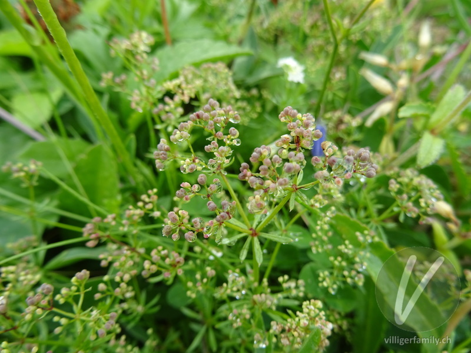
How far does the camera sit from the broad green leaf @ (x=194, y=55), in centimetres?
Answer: 13.1 centimetres
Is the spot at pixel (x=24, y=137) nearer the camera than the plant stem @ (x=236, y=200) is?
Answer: No
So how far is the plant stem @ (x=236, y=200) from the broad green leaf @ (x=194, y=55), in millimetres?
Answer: 69 millimetres
